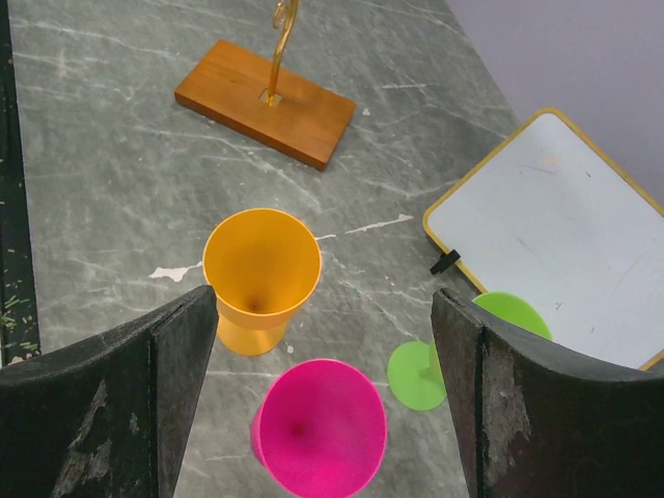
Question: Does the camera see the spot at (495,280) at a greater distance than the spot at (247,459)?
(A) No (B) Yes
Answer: (B) Yes

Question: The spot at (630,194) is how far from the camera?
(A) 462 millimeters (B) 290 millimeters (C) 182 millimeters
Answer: (A) 462 millimeters

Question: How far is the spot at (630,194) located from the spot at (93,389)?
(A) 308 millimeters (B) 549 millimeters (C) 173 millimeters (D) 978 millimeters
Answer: (B) 549 millimeters

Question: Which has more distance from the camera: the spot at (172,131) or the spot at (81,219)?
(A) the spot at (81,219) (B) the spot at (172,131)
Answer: (B) the spot at (172,131)

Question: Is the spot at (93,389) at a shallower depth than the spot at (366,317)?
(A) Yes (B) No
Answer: (A) Yes

